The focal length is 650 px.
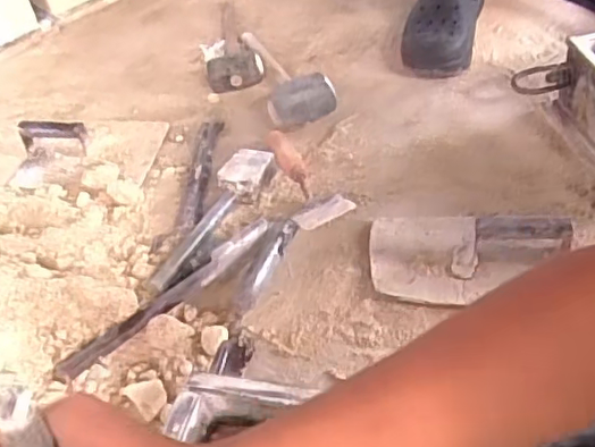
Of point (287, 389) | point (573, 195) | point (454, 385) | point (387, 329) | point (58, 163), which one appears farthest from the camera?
point (58, 163)

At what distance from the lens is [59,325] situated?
0.736 m

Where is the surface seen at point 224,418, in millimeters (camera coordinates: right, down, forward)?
(-65, 176, 609)

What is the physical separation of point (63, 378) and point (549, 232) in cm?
54.3

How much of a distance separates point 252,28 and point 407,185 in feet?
1.612

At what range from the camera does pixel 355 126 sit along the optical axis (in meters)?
0.979

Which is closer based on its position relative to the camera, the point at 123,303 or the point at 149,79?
the point at 123,303

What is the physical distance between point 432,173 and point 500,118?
0.496 feet

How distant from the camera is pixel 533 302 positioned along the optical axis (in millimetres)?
327

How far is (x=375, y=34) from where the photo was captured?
111.6 cm

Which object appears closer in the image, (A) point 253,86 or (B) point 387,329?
(B) point 387,329

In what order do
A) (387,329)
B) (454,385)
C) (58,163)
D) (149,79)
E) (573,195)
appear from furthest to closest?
(149,79) → (58,163) → (573,195) → (387,329) → (454,385)

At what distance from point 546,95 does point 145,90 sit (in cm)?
65.1

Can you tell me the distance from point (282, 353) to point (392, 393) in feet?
1.368

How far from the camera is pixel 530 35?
3.488ft

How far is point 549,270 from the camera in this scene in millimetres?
339

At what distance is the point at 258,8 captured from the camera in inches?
48.01

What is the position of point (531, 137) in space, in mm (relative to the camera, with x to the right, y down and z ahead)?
(337, -123, 915)

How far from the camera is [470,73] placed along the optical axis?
3.321 ft

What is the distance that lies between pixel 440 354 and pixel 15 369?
532 mm

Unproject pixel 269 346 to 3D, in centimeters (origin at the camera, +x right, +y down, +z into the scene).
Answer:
(-2.9, 13.6, 73.8)

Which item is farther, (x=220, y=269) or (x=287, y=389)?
(x=220, y=269)

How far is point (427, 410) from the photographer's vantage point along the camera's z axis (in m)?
0.321
